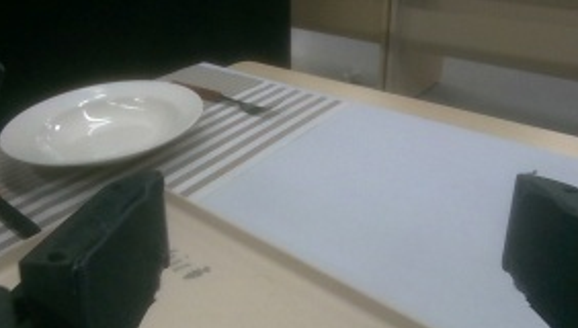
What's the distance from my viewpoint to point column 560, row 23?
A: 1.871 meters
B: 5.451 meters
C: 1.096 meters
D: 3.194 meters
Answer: C: 1.096 meters
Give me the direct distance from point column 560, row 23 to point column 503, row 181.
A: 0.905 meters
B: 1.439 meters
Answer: A: 0.905 meters
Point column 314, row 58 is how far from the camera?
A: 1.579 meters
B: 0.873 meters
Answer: A: 1.579 meters
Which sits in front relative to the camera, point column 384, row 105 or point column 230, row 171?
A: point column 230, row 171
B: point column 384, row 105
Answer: A: point column 230, row 171
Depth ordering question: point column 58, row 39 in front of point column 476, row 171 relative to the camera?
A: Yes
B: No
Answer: B: No
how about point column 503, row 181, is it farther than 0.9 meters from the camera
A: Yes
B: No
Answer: B: No
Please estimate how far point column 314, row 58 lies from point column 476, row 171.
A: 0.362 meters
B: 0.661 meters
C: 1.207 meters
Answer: C: 1.207 meters
